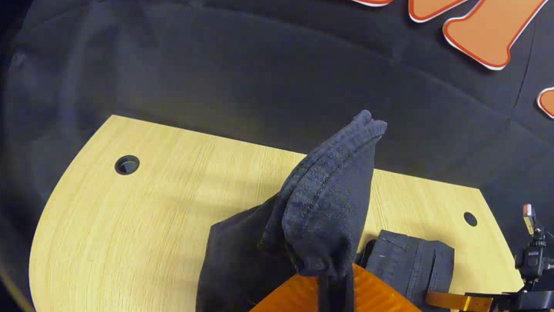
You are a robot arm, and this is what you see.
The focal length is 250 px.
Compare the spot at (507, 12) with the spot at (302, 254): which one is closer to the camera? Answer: the spot at (302, 254)
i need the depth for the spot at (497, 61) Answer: 30.3 centimetres
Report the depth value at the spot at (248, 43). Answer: 39.3 centimetres
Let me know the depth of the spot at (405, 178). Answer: 66.9 centimetres
